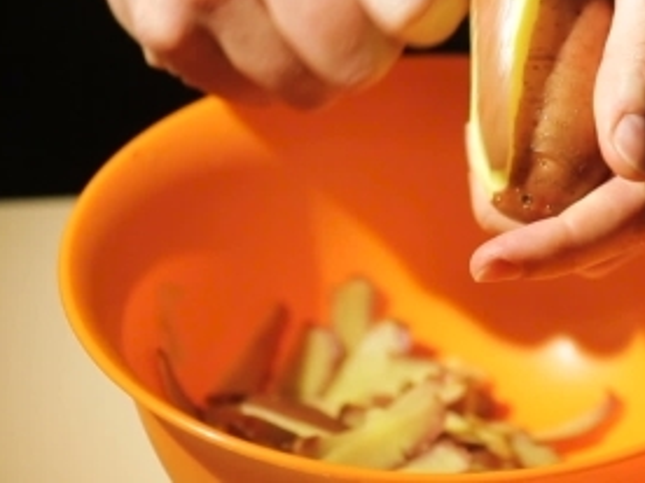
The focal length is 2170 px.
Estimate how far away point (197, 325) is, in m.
0.724
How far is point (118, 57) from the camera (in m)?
0.934
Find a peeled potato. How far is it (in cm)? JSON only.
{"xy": [536, 71], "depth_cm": 61.8}
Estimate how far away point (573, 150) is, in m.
0.617
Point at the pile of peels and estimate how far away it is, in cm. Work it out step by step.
Location: (372, 400)
Edges: (157, 358), (592, 437)
Apparent size = √((592 - 157)² + (437 - 358)²) = 442 px
True size ≈ 14.2 cm
Depth = focal length · true size / apparent size = 2170 · 14.2 / 442 = 69.7 cm
